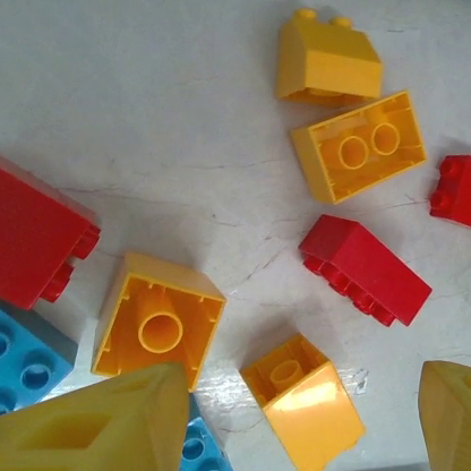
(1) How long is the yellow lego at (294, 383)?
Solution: about 1.9 inches
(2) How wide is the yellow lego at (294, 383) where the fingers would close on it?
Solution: about 1.2 inches
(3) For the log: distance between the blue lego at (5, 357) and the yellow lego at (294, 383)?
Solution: about 3.9 inches
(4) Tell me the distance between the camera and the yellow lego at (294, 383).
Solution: about 6.7 inches
